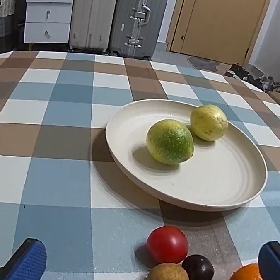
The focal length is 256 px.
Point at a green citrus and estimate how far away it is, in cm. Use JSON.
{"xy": [170, 142], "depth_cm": 26.0}
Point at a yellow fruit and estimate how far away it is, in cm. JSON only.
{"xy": [209, 122], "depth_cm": 31.9}
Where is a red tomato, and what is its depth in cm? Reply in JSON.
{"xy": [167, 244], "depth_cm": 18.3}
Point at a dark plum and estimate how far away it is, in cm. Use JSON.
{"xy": [199, 270], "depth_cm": 17.7}
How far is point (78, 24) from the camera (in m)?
1.569
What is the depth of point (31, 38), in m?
1.561
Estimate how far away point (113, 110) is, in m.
0.360
